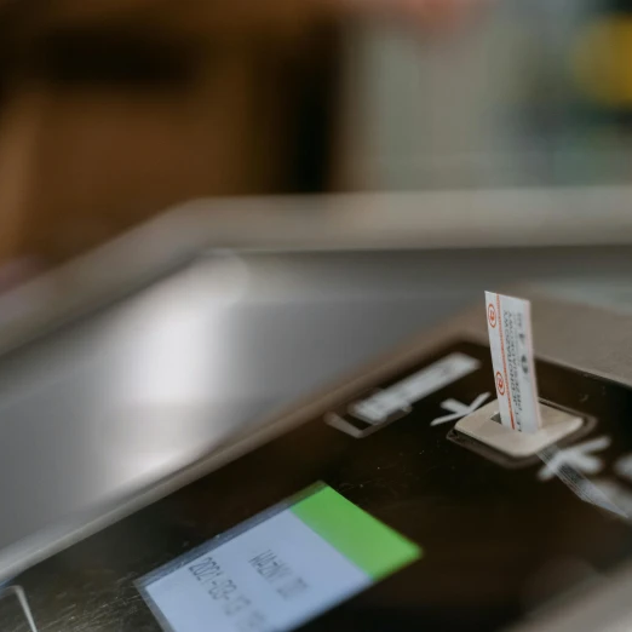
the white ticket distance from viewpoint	0.503 metres.
